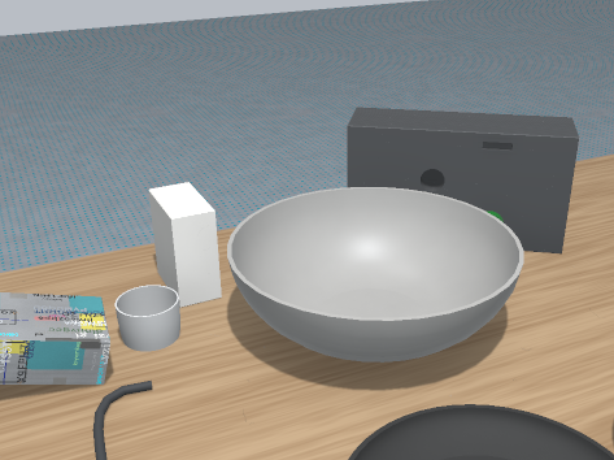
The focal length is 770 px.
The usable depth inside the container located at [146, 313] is 24 mm.
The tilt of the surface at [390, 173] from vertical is 0°.
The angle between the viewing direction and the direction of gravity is 65°.
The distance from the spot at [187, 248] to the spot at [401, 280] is 165 mm.
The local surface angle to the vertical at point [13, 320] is 75°.
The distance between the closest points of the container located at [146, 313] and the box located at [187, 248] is 18 mm.
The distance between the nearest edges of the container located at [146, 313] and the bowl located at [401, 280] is 43 mm.
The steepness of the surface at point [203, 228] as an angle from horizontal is 90°.
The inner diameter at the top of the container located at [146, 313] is 40 mm.
